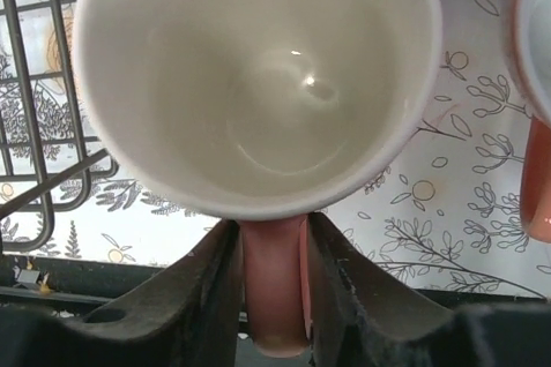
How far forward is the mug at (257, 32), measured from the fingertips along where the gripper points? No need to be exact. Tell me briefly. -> Looks like 44 millimetres.
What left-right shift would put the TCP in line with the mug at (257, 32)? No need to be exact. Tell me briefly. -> Roughly 5 millimetres left.
